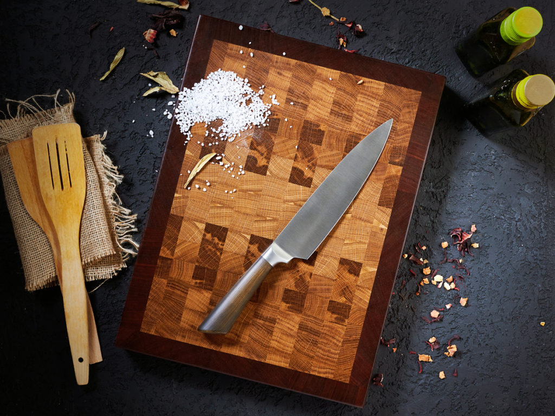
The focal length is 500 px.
lens-to-green glass bottle at [499, 39] distance - 55.4 centimeters.
the green glass bottle at [499, 39] / the slotted wooden spatula at [65, 225] distance - 52.9 centimeters.
the yellow bottle cap at [521, 25] to the chef's knife at [303, 227] straight line - 30.1 centimeters.
Euclidean the pile of coarse sea salt at [221, 106]–the dried leaf fragment at [161, 82] - 9.2 centimeters.
